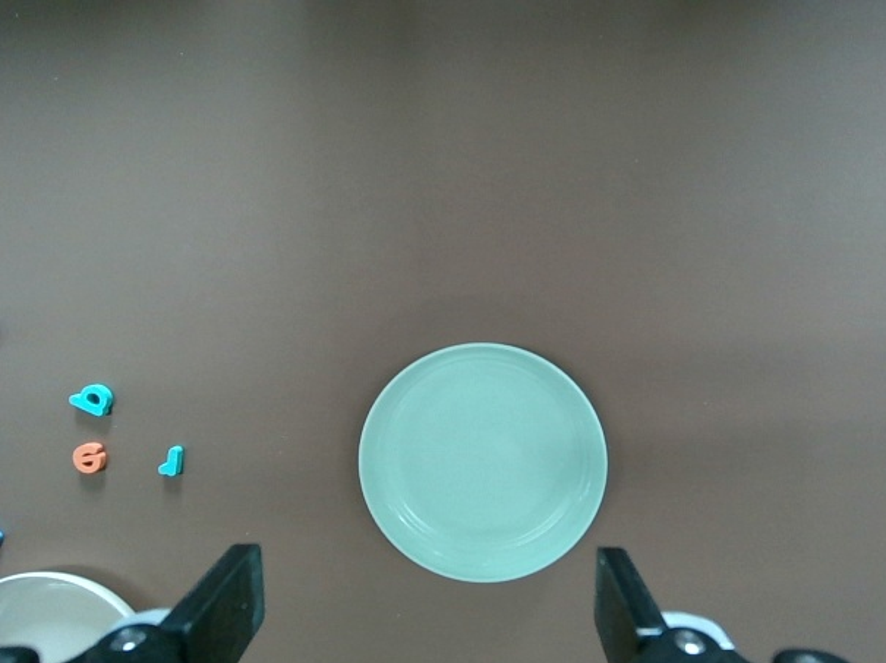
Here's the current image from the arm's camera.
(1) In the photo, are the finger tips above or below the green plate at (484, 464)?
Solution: Below.
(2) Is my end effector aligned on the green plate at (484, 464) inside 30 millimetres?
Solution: No.
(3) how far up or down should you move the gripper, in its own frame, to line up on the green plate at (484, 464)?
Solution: Down: 6.8 centimetres.
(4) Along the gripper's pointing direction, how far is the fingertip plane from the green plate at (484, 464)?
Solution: Approx. 30.3 centimetres.
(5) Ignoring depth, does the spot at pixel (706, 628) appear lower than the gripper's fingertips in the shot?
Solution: Yes.
